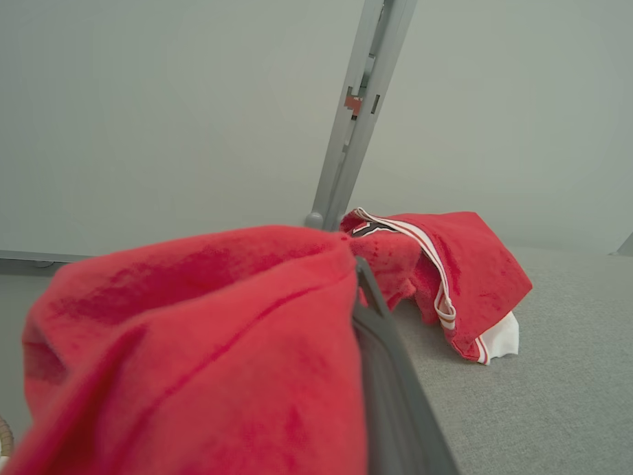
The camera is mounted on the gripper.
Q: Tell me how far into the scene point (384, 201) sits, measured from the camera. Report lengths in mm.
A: Point (384, 201) lies at roughly 757 millimeters from the camera.
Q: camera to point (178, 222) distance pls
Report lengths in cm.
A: Along the camera's viewing axis, point (178, 222) is 69.4 centimeters out.
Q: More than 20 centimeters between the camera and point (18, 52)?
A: Yep
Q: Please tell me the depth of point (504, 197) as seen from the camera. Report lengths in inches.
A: From the viewpoint of this photo, point (504, 197) is 31.9 inches away.
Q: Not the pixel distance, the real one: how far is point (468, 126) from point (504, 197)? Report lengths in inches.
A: Measured in 3D, the distance from point (468, 126) to point (504, 197) is 9.2 inches.
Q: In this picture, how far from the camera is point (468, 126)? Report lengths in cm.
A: In camera coordinates, point (468, 126) has a depth of 68.6 centimeters.
